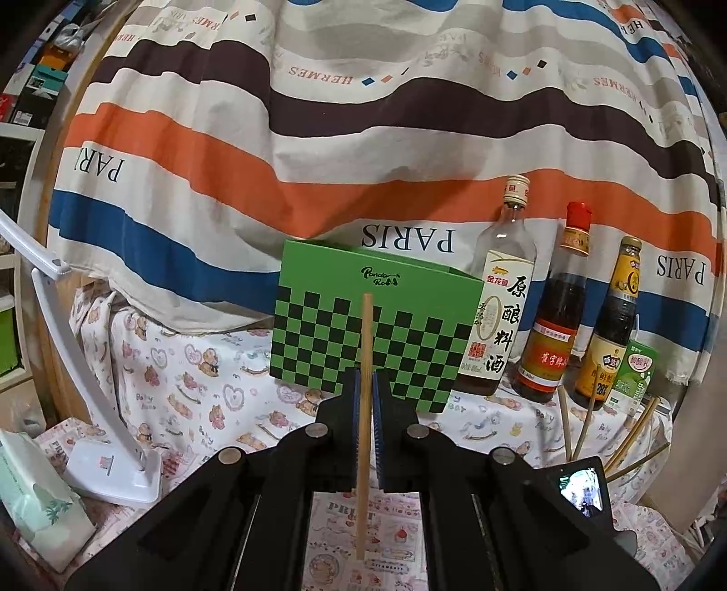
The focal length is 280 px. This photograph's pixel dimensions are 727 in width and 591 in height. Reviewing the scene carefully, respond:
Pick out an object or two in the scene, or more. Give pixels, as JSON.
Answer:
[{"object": "green checkered box", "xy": [376, 327]}, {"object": "single chopstick", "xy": [364, 409]}]

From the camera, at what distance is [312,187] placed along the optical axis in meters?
0.288

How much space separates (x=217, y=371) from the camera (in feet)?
0.952

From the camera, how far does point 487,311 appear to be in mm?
278

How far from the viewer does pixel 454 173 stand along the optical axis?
1.025ft

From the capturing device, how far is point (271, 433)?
297 mm

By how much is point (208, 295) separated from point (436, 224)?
0.310 m

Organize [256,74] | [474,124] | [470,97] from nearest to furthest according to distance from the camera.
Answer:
[256,74] < [470,97] < [474,124]

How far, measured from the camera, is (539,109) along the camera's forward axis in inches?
9.80

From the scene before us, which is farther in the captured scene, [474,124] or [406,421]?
[474,124]

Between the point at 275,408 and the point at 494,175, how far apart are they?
407 mm

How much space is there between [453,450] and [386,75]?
400 mm

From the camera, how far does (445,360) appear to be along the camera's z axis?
0.237 meters

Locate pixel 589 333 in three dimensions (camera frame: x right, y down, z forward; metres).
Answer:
(0.320, 0.042, 0.295)

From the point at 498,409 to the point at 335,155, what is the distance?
0.331 meters

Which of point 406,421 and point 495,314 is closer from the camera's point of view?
point 406,421

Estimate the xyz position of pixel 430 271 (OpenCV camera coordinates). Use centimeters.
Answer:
(5.6, -2.6, 22.2)

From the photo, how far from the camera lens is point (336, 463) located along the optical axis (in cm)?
6.9
